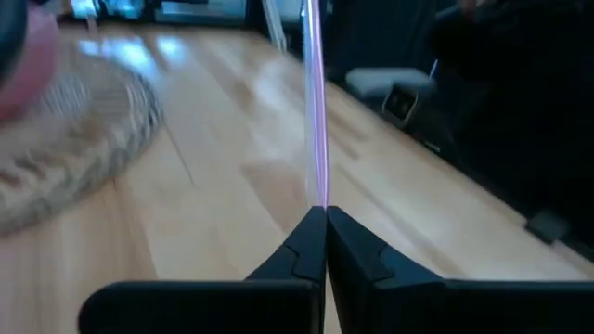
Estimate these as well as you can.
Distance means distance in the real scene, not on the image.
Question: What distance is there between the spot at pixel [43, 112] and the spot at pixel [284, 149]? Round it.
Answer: About 23 centimeters, straight-line.

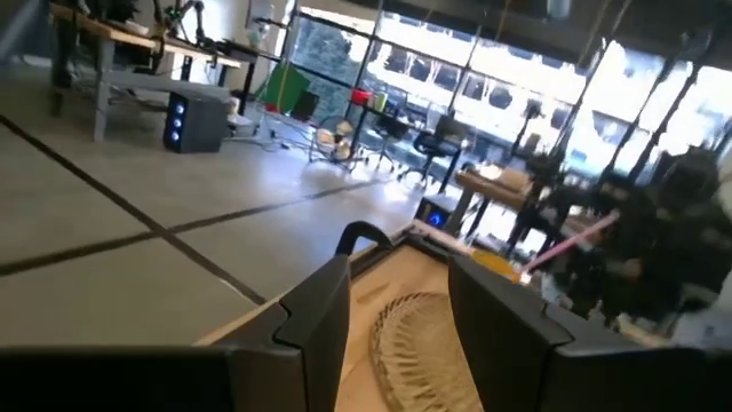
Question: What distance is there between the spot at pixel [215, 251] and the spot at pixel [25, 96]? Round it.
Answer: About 269 centimeters, straight-line.

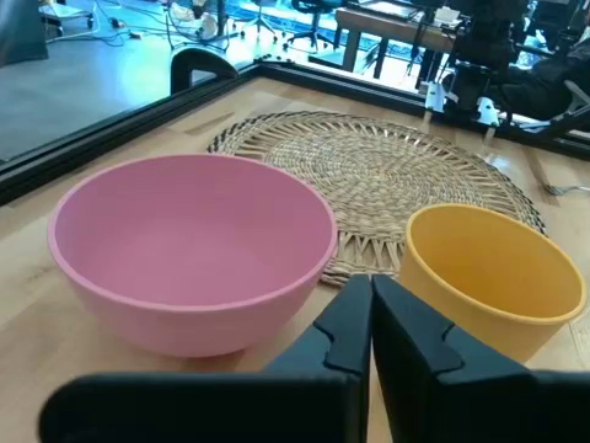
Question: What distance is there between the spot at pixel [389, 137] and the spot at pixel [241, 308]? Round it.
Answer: About 45 centimeters, straight-line.

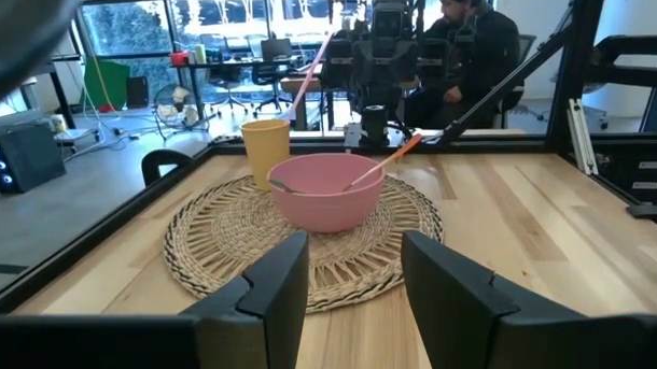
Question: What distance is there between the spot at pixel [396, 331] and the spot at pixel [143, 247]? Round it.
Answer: About 34 centimeters, straight-line.

